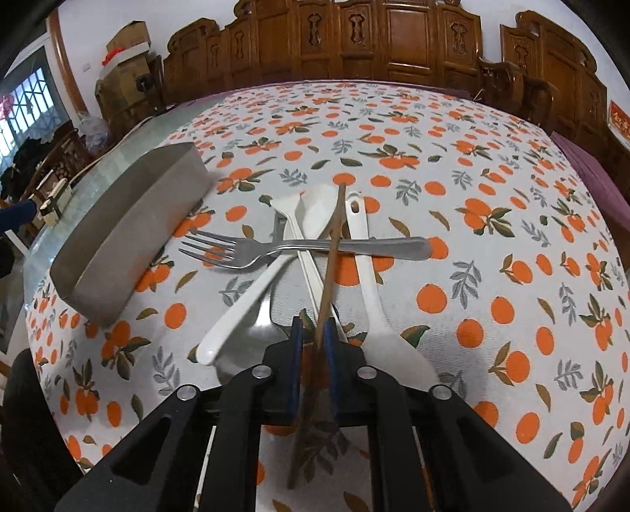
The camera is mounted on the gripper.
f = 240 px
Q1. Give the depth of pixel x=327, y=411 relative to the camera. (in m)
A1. 0.110 m

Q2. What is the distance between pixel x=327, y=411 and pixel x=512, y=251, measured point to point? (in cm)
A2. 18.1 cm

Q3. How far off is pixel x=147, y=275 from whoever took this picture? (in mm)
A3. 185 mm

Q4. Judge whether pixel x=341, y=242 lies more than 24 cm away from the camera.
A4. Nope

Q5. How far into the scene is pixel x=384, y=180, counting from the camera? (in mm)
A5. 211 mm

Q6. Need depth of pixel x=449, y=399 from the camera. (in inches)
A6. 2.4 in

